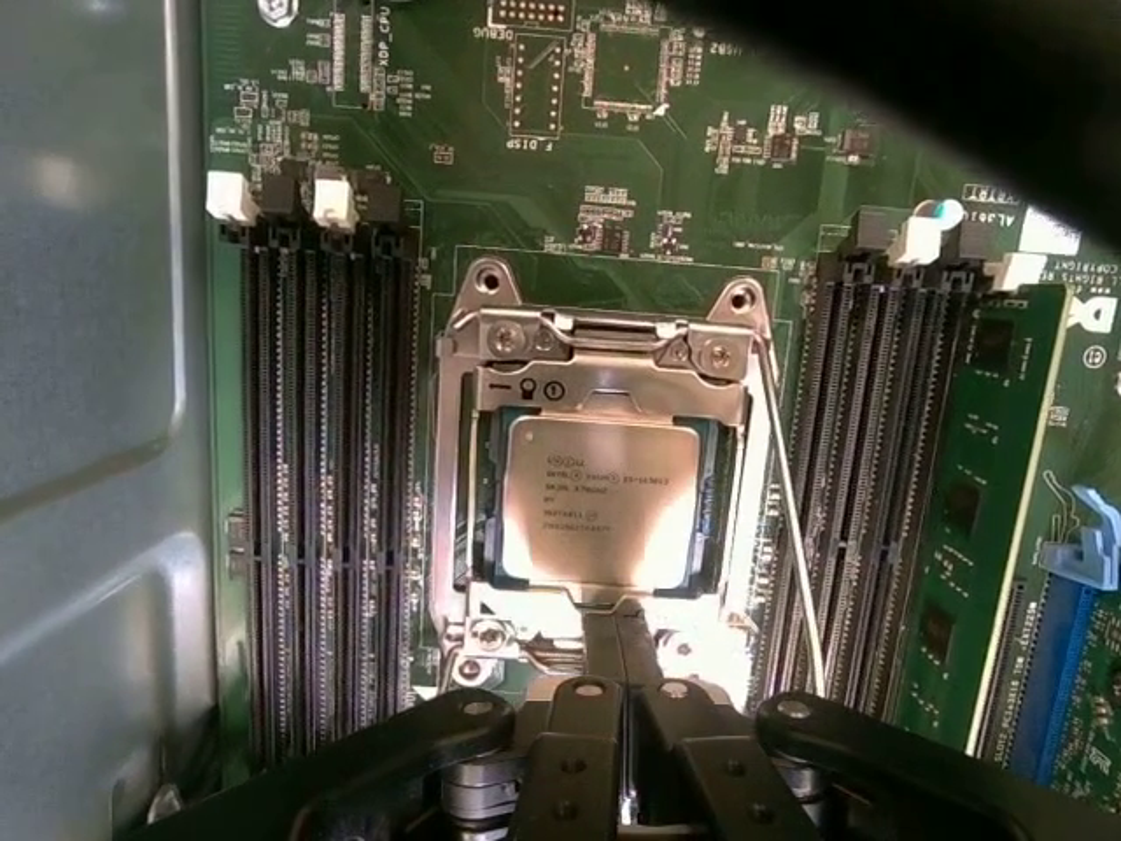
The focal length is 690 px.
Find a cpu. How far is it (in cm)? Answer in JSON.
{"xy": [596, 500], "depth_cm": 15.5}
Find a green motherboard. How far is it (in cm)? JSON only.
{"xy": [596, 211], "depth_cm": 15.0}
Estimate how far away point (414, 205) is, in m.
0.149
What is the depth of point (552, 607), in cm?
16.0
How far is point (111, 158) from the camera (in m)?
0.123
